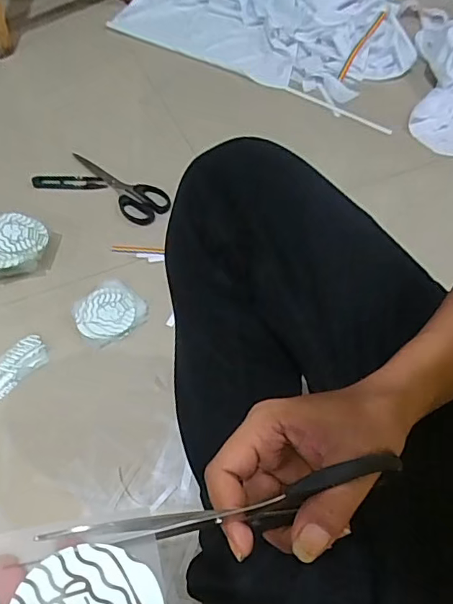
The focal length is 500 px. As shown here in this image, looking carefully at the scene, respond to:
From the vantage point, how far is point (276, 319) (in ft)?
1.395

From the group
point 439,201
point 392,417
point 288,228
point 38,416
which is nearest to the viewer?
point 392,417

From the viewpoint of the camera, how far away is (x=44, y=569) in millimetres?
195

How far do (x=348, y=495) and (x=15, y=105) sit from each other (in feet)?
3.289

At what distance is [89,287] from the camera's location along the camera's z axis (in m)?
0.730

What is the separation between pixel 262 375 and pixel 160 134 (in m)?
0.656

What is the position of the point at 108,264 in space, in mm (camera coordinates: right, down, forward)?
(-172, -42, 759)

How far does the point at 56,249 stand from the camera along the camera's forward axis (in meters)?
0.763

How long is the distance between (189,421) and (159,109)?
0.689 metres

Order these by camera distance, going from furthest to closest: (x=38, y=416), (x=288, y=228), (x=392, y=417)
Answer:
(x=38, y=416)
(x=288, y=228)
(x=392, y=417)

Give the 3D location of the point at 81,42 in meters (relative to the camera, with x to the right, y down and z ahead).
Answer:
(-0.265, -0.453, 1.037)

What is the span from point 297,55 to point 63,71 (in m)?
0.428

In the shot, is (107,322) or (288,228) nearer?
(288,228)

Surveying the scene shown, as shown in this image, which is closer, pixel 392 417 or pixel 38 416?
pixel 392 417

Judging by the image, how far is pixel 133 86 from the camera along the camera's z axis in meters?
0.987

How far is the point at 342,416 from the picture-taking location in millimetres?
280

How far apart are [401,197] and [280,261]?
515 mm

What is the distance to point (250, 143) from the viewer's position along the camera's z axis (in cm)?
45.6

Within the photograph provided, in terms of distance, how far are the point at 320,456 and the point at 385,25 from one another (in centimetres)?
102.7

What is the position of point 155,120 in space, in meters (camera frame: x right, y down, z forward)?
(-0.127, -0.304, 0.979)

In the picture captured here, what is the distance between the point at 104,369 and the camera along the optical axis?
0.653 metres

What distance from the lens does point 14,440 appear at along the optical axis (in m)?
0.589
